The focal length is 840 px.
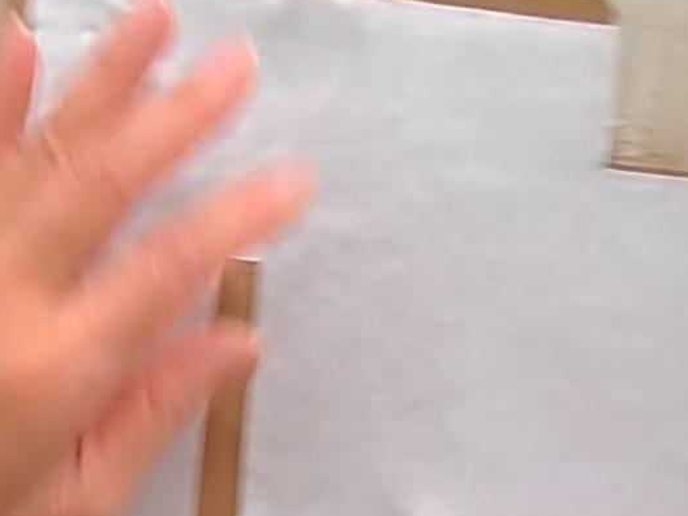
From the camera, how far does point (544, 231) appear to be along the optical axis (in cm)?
28.7

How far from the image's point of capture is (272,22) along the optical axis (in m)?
0.268

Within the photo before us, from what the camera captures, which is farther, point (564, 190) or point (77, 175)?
point (564, 190)

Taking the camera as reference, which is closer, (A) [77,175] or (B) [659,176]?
(A) [77,175]

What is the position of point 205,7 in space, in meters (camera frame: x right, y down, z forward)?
(-0.043, -0.075, 0.265)

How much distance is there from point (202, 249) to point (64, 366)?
0.042 meters

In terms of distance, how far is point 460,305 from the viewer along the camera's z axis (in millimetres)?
279

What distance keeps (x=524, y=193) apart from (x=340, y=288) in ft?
0.225

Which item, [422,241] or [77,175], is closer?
[77,175]

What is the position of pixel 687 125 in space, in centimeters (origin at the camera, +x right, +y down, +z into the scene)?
(11.5, -4.3, 30.0)

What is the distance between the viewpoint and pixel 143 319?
19.3cm

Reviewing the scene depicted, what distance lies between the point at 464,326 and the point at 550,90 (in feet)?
0.270

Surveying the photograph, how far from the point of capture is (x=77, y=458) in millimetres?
203

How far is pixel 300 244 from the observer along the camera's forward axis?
0.269m

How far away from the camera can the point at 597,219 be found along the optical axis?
0.292 meters

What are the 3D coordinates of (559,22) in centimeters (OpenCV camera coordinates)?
(6.9, -7.5, 29.1)

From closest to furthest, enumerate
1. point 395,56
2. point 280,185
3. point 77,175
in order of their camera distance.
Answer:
point 77,175 → point 280,185 → point 395,56

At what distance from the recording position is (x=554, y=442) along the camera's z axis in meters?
0.284

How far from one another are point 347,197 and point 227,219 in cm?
7.4

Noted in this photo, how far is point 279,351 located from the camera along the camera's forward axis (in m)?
0.266

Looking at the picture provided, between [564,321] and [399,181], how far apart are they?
7.4cm

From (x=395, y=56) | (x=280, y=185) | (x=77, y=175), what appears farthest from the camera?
(x=395, y=56)

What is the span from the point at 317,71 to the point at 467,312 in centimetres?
9.0
